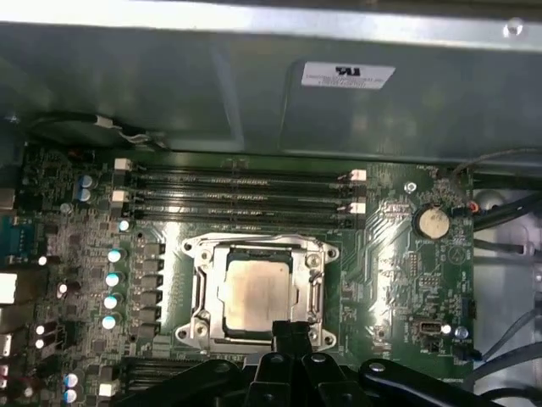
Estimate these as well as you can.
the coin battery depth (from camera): 22 centimeters.
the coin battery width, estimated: 2 centimeters.
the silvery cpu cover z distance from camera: 22 centimeters.
